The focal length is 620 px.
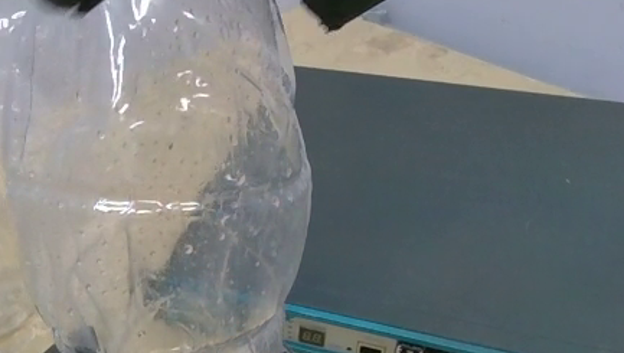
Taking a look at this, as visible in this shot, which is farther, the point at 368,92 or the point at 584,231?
the point at 368,92

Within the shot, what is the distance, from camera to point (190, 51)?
0.305 feet

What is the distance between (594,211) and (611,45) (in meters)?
0.297

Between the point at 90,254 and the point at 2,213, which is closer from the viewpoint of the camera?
the point at 90,254

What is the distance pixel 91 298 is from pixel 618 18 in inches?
26.84

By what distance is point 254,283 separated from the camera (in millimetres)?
98

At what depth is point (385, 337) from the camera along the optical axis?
0.364 m

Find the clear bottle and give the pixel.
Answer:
(167, 258)

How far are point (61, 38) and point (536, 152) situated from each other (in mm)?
456

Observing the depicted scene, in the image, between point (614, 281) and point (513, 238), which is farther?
point (513, 238)

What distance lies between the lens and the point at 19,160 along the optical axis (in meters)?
0.095

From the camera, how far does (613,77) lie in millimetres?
693

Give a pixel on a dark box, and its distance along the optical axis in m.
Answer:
[571, 229], 0.432 m

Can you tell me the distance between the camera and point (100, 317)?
89 millimetres

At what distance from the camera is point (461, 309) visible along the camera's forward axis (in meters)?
0.373

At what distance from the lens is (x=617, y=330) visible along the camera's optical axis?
0.365 m

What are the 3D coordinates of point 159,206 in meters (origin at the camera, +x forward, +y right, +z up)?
(0.088, -0.022, -0.004)

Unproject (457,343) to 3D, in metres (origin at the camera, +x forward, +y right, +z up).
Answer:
(0.353, 0.079, -0.093)
